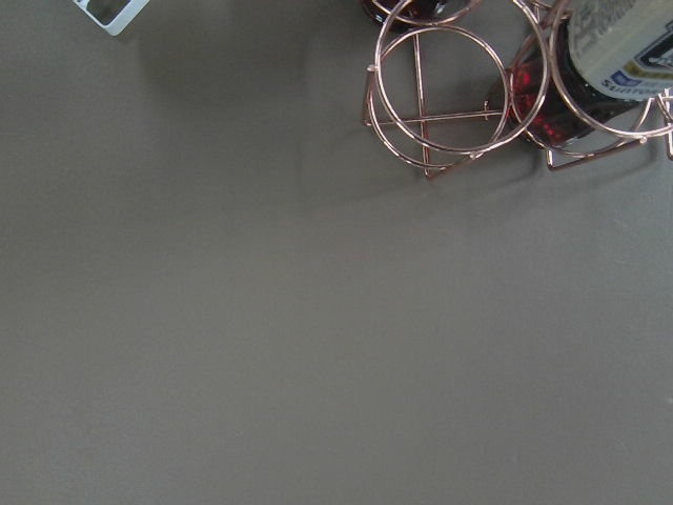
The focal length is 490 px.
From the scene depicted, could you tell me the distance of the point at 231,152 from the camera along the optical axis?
360 millimetres

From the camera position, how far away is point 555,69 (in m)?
0.269

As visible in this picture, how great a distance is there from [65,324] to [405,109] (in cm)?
29.8

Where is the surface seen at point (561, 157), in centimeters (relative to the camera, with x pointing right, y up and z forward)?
(16.6, 7.3, 36.2)

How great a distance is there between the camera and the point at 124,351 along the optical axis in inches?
14.35

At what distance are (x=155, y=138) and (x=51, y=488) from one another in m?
0.276

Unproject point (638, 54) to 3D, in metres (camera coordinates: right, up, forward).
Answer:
(0.134, 0.089, 0.216)

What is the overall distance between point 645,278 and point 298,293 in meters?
0.260

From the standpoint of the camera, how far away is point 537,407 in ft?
1.208

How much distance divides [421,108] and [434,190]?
2.40 inches

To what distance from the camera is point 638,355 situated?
0.368 meters

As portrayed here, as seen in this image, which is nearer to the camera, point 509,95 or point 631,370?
point 509,95

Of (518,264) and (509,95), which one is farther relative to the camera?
(518,264)

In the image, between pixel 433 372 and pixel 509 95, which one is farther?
pixel 433 372

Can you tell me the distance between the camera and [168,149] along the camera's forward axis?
35.9 cm

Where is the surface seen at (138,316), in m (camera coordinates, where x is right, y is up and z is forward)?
(-0.148, -0.045, 0.364)

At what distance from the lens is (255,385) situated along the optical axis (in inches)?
14.43

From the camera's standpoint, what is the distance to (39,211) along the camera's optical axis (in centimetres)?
36.0

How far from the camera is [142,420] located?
0.367 m

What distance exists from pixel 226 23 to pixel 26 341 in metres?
0.278

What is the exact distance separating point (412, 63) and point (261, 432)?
0.972ft
